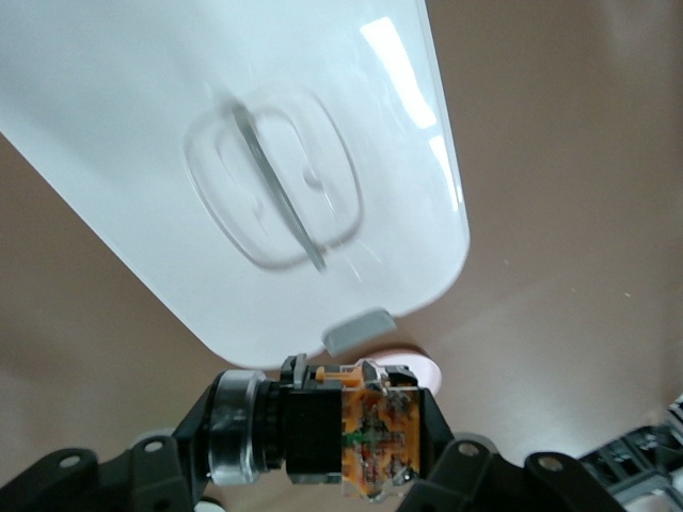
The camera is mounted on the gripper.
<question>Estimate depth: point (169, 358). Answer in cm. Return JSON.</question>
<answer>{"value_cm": 53.5}</answer>
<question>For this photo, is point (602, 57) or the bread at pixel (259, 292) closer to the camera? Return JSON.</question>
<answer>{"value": null}</answer>
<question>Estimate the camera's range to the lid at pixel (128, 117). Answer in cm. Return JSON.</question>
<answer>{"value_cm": 22.2}</answer>
